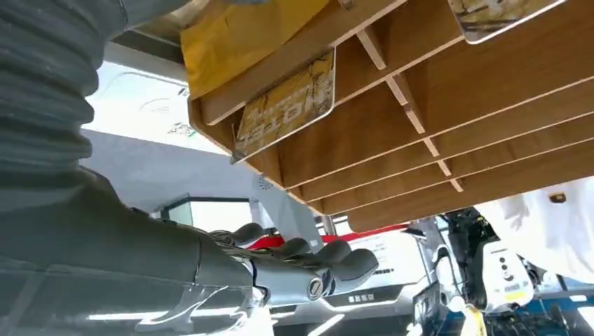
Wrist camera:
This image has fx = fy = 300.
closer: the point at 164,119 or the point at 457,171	The point at 457,171
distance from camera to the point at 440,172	20.5cm
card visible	1
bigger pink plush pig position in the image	Can't see any bigger pink plush pig
